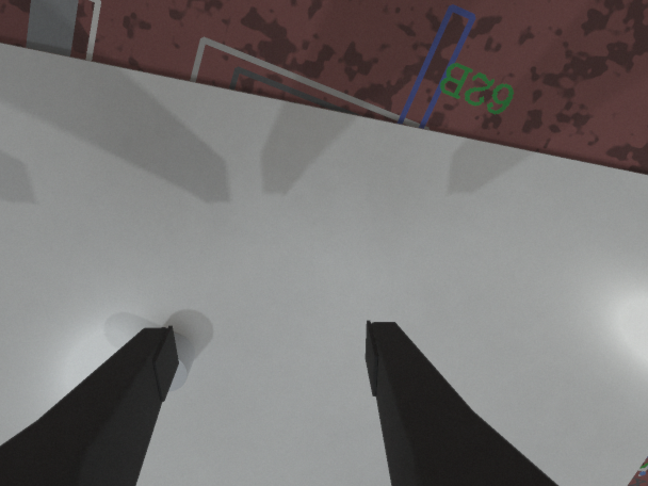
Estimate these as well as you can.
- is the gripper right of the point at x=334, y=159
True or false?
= false
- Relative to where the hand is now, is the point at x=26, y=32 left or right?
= left
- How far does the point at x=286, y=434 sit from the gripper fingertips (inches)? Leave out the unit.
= 3.2
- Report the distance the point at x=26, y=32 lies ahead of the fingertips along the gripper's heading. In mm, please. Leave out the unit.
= 43
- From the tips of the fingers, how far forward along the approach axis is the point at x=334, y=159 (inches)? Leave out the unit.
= 1.5
